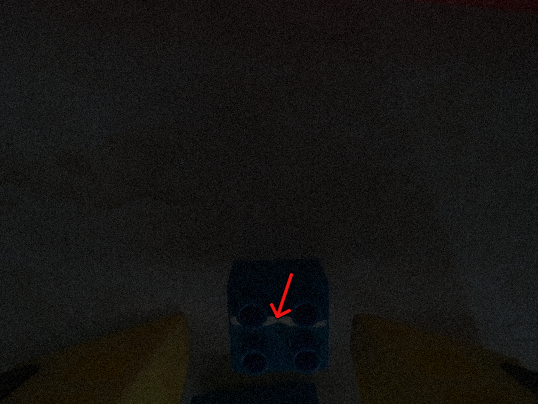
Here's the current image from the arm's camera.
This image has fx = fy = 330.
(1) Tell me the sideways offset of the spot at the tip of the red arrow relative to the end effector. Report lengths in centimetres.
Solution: 0.2 cm right.
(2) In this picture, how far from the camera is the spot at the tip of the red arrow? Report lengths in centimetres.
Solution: 10.2 cm.
